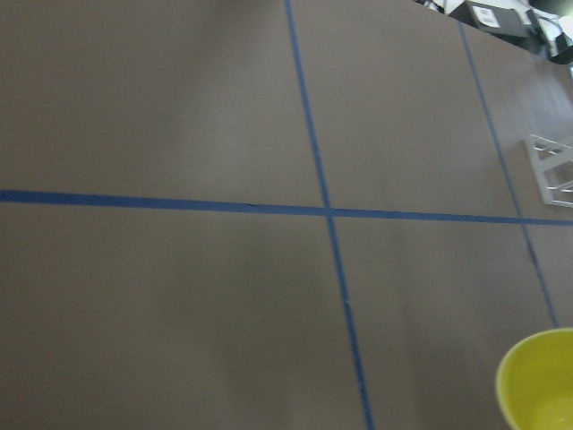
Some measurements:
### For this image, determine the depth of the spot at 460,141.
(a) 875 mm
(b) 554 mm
(b) 554 mm

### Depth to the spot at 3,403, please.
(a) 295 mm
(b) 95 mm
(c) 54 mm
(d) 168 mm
(a) 295 mm

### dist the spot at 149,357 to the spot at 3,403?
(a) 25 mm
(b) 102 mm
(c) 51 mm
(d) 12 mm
(b) 102 mm

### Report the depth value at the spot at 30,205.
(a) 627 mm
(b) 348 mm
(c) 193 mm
(b) 348 mm

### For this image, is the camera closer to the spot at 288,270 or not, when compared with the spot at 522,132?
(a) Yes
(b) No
(a) Yes

